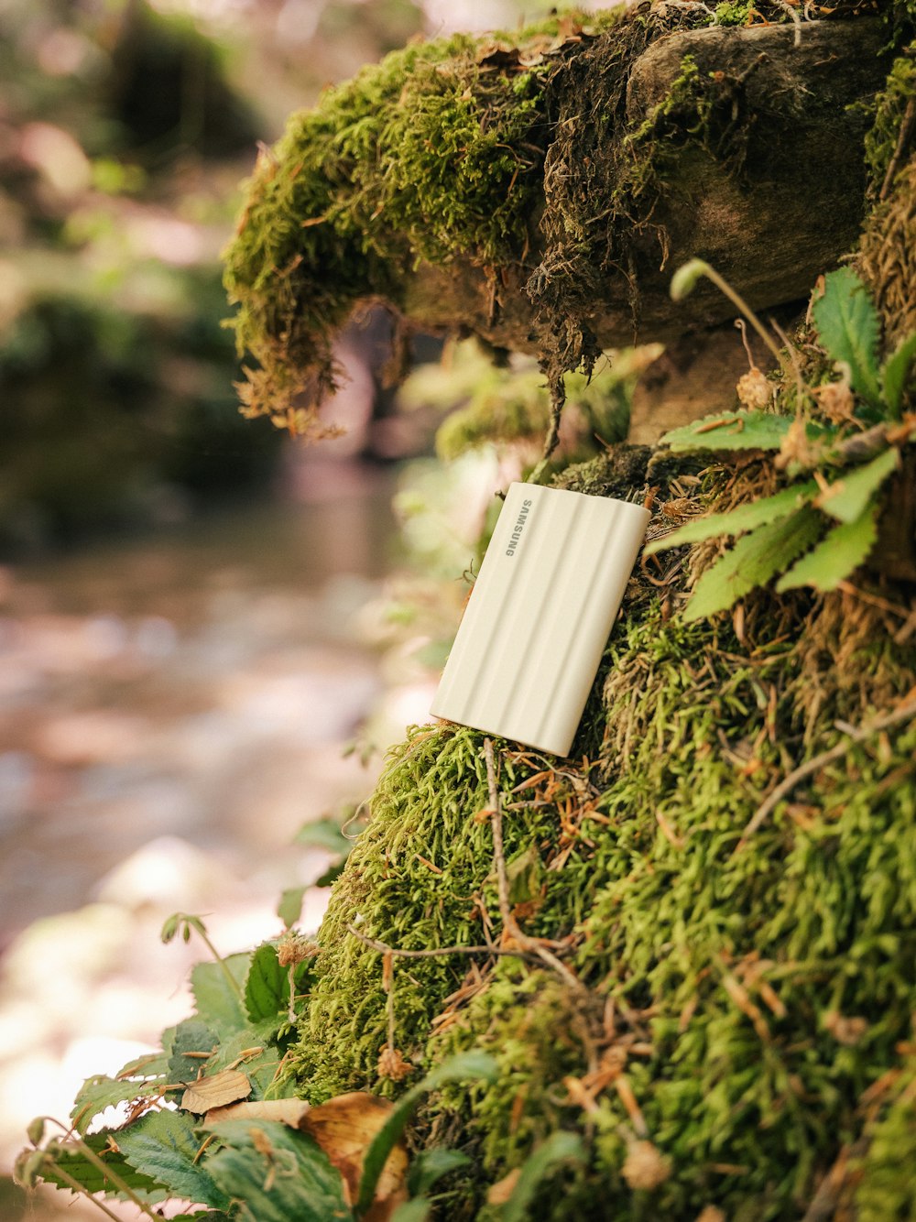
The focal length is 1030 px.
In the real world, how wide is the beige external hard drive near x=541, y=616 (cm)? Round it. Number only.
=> 5
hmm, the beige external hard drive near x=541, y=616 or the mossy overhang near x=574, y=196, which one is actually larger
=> mossy overhang
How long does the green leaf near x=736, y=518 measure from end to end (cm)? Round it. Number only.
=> 5
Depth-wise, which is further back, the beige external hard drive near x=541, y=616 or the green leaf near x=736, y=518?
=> beige external hard drive
